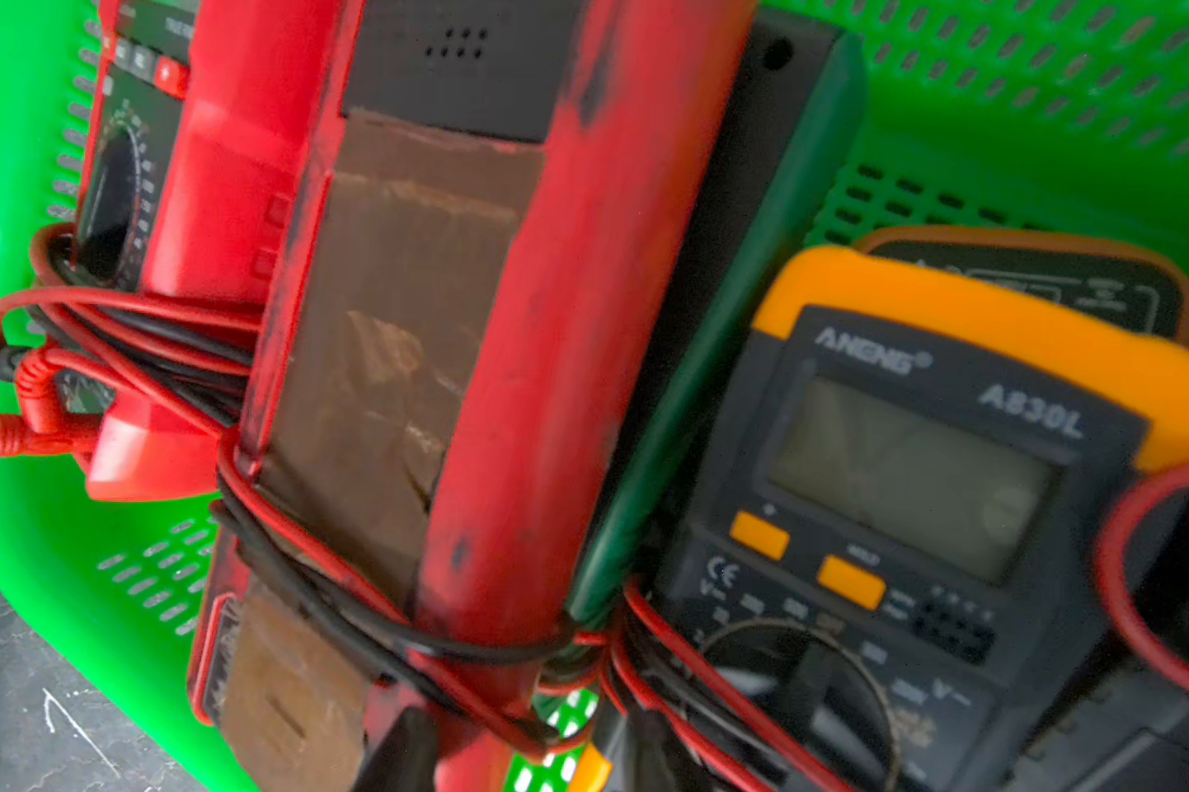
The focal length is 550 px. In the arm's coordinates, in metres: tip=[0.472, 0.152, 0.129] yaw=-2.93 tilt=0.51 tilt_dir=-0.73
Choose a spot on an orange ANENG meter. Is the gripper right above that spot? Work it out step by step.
Orange ANENG meter: pixel (977, 433)
Where the gripper would land: (545, 726)
Gap right in the image: about 0.070 m
Gap up in the image: about 0.047 m
Image right, in the arm's axes = (cos(yaw), sin(yaw)) = (cos(-2.93), sin(-2.93)) = (-0.978, -0.210)
Image up, in the arm's axes = (-sin(yaw), cos(yaw)) = (0.210, -0.978)
Move = gap right * image right + gap up * image up = 0.070 * (-0.978, -0.210) + 0.047 * (0.210, -0.978) = (-0.059, -0.061) m
Goal = tip + move = (0.472, 0.152) + (-0.059, -0.061) = (0.413, 0.091) m
Distance to move = sqrt((-0.059)^2 + (-0.061)^2) = 0.085 m
Lined up (within 0.02 m)? 0.085 >= 0.02, so no
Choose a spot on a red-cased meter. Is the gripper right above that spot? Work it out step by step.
Red-cased meter: pixel (503, 305)
Where the gripper would land: (545, 726)
Gap right in the image: about -0.005 m
Gap up in the image: about 0.067 m
Image right, in the arm's axes = (cos(yaw), sin(yaw)) = (cos(-2.93), sin(-2.93)) = (-0.978, -0.210)
Image up, in the arm's axes = (-sin(yaw), cos(yaw)) = (0.210, -0.978)
Move = gap right * image right + gap up * image up = -0.005 * (-0.978, -0.210) + 0.067 * (0.210, -0.978) = (0.019, -0.064) m
Goal = tip + move = (0.472, 0.152) + (0.019, -0.064) = (0.491, 0.088) m
Distance to move = sqrt(0.019^2 + (-0.064)^2) = 0.067 m
Lined up (within 0.02 m)? 0.067 >= 0.02, so no
